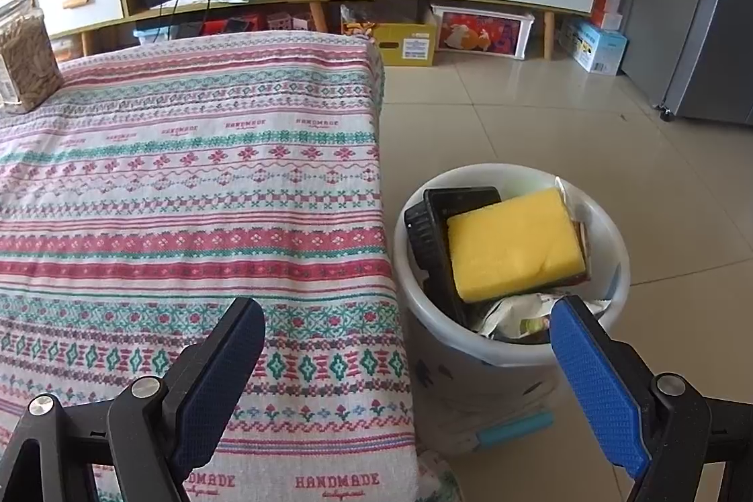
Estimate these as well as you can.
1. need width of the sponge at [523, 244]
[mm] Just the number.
88
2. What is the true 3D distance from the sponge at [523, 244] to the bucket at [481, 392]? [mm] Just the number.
150
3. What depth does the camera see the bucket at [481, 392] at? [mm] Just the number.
322
